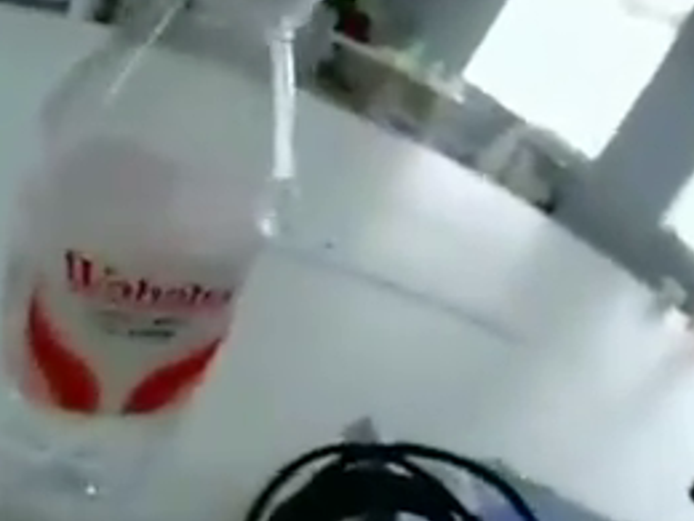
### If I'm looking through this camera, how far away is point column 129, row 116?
Somewhere near 9.6 cm.

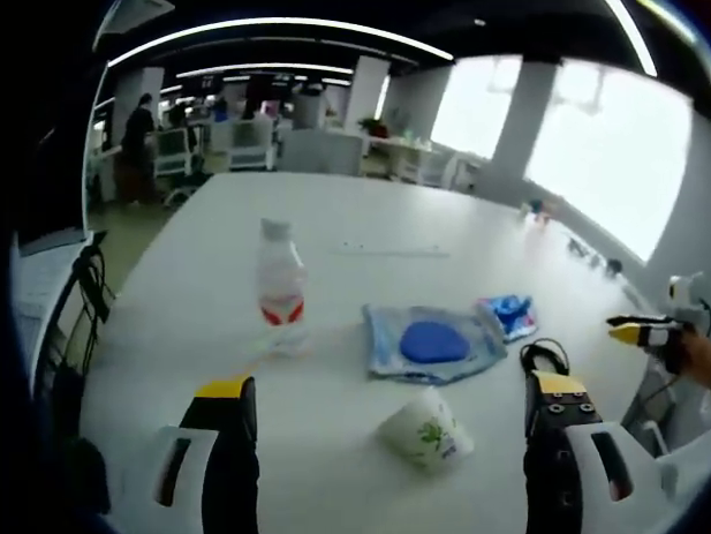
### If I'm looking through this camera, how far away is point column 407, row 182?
Somewhere near 288.0 cm.

